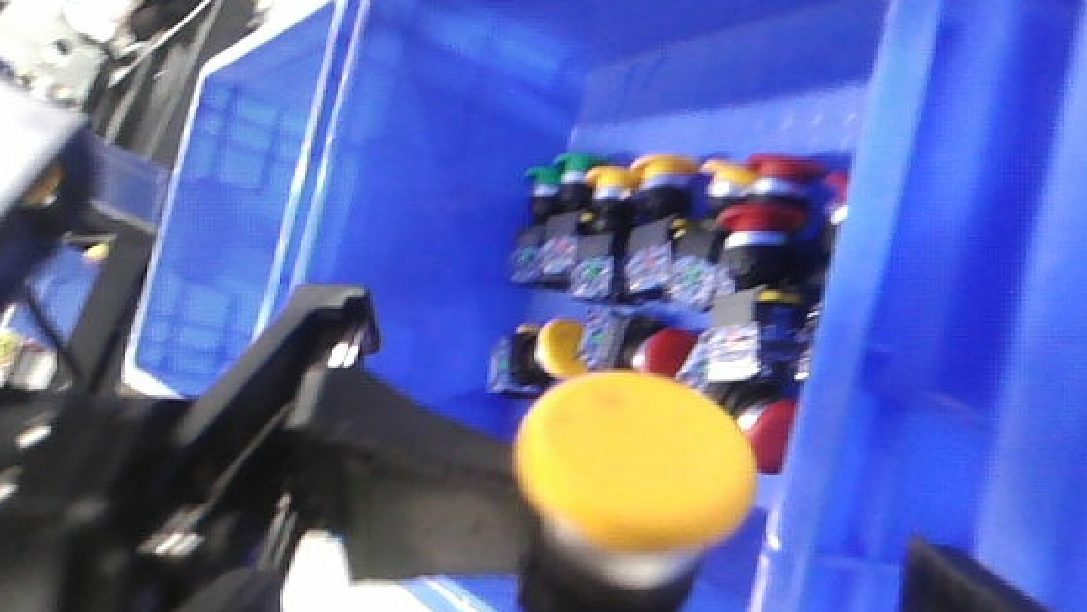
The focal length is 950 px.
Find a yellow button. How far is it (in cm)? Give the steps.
Pixel: (630, 460)
Endpoints: (517, 461), (753, 461)
Apparent span = 753 - 517 = 236 px
Actual span ≈ 3.6 cm
Depth = focal length · actual span / apparent span = 950 · 3.6 / 236 = 14.5 cm
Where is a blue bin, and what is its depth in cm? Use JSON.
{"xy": [1000, 65], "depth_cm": 22.9}
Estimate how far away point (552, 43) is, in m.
0.600
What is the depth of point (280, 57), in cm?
76.4
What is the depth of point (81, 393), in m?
0.178
